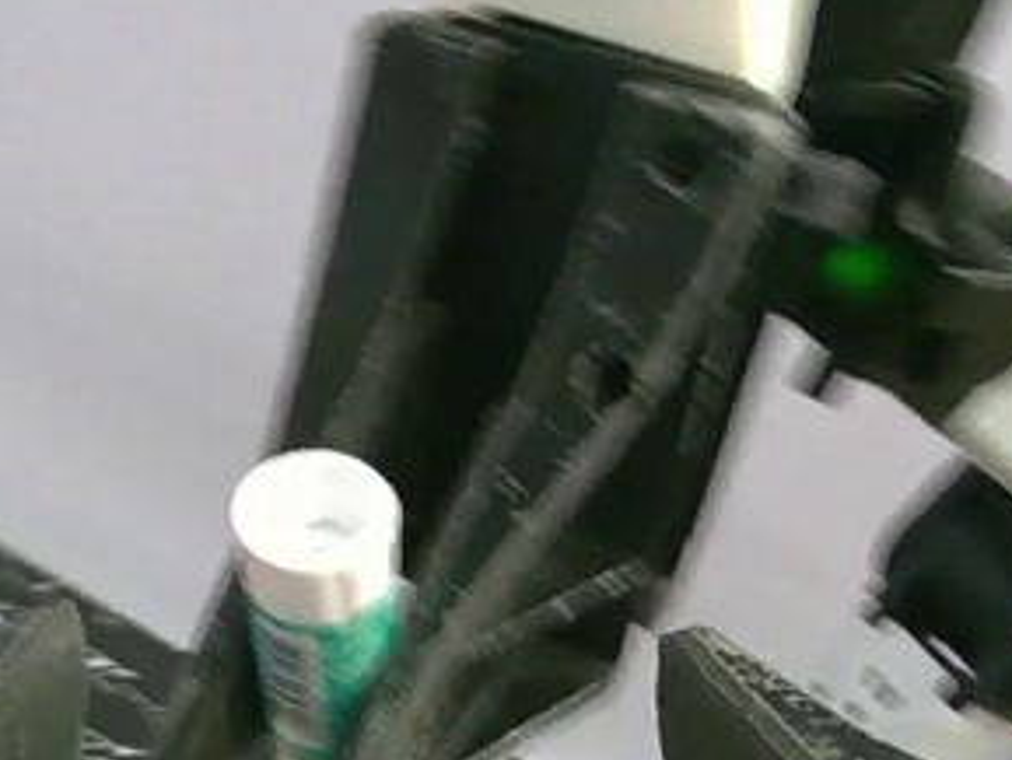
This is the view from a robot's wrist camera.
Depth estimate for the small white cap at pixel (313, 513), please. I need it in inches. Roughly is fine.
The camera is separated from the small white cap at pixel (313, 513) by 7 inches.
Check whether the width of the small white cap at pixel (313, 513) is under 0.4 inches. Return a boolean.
False
